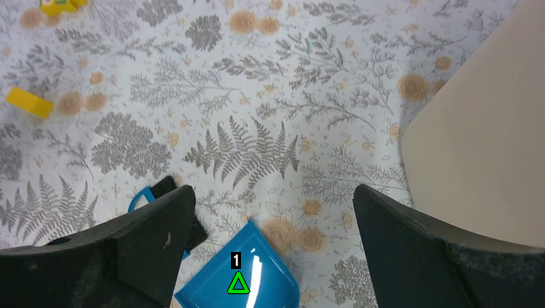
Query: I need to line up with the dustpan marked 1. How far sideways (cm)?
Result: 4.4 centimetres left
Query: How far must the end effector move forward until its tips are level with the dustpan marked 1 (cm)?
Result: 1.8 centimetres
